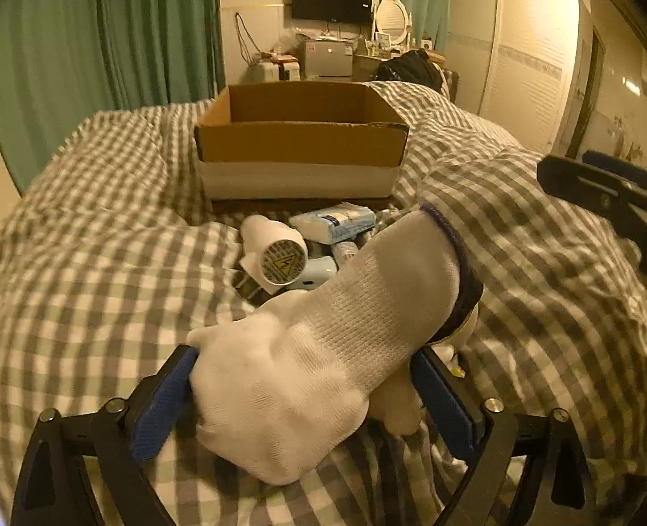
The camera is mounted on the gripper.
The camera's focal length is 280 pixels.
> Tell me the distance from the viewpoint to the spot at (332, 217).
24.1 cm
> Could you estimate how much farther the spot at (452, 159) is from the camera than the spot at (536, 264)?
11.5 cm
> Estimate the true distance between the spot at (264, 89) and the spot at (536, 264).
39.8 cm
> Report the point-to-point distance between the spot at (389, 466) and the spot at (356, 77).
242.3 cm
> At what distance from the camera does the spot at (389, 466) appear?
10.8 cm
> Identify whichever of the spot at (354, 246) and the spot at (264, 89) lies farther from the camera.
the spot at (264, 89)
> Along the viewing direction, how far away is the spot at (356, 77)?
188.7 cm
> Tell me the distance between the spot at (332, 217) and the spot at (354, 246).
3.2 cm
